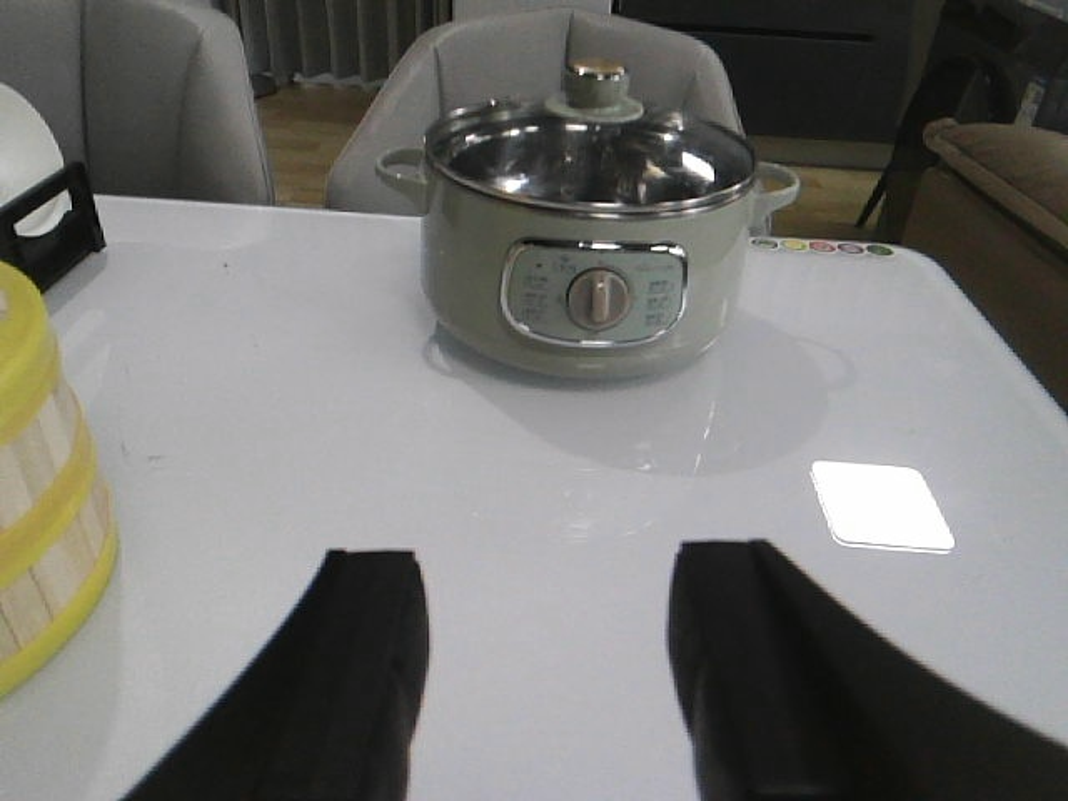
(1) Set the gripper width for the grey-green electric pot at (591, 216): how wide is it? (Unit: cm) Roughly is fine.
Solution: 25 cm
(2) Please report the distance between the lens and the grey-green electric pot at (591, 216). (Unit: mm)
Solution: 494 mm
